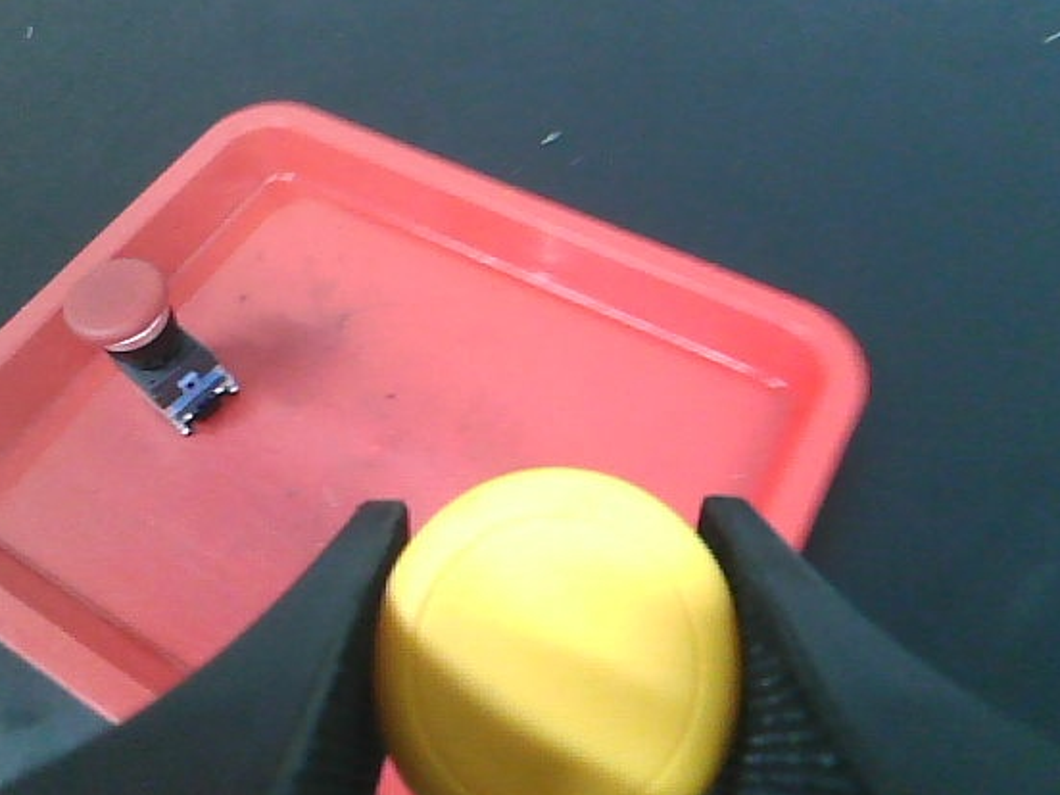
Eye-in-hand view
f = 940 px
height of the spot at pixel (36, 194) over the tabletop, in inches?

0.0 inches

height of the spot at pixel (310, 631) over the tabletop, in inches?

10.9 inches

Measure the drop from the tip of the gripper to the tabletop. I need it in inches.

9.5 inches

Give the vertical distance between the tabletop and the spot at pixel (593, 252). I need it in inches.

1.3 inches

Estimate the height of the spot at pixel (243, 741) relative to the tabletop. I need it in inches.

11.3 inches

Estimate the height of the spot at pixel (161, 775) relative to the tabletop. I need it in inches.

11.3 inches

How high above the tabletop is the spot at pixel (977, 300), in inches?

0.0 inches

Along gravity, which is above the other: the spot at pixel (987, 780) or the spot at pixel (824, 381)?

the spot at pixel (987, 780)

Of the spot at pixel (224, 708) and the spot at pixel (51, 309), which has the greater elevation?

the spot at pixel (224, 708)

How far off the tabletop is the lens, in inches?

14.1 inches

